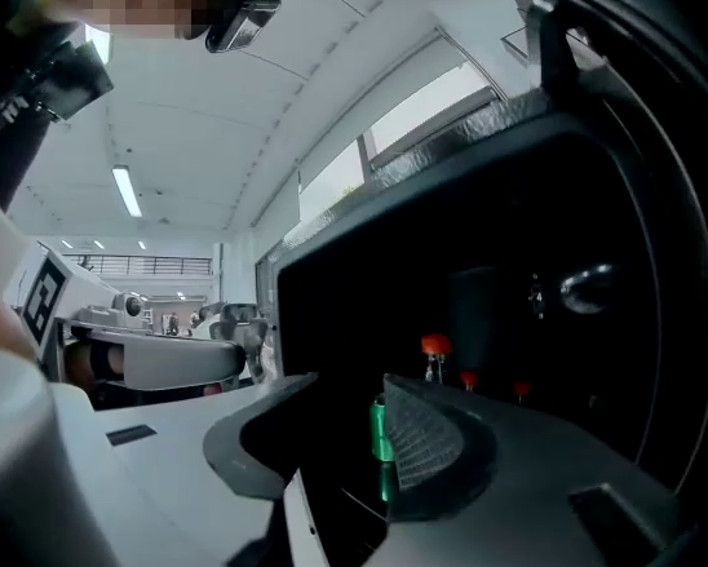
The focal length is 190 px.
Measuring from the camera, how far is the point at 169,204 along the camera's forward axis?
2.271m

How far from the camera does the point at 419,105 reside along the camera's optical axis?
91.9cm

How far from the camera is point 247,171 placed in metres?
2.179

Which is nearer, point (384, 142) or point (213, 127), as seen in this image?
point (384, 142)

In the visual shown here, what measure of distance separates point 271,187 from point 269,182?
3.40 inches

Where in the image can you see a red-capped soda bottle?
[433, 350]

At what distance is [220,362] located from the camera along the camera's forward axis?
4.05 inches

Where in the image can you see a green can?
[380, 432]

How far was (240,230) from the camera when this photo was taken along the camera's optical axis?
3.104m

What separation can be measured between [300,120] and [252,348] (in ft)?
6.898

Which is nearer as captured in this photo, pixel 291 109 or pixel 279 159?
pixel 291 109

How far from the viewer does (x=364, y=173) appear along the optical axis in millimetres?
1208

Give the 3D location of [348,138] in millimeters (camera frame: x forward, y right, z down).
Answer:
(1280, -36, -1105)

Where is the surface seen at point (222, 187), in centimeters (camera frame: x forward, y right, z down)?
(236.1, -193.5, -141.5)

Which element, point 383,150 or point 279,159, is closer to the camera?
point 383,150

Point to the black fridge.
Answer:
(485, 297)

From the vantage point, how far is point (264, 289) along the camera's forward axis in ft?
9.190

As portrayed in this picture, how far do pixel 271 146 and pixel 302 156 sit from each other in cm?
43.1

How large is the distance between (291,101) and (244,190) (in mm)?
1627

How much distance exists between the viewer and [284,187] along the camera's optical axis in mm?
2133
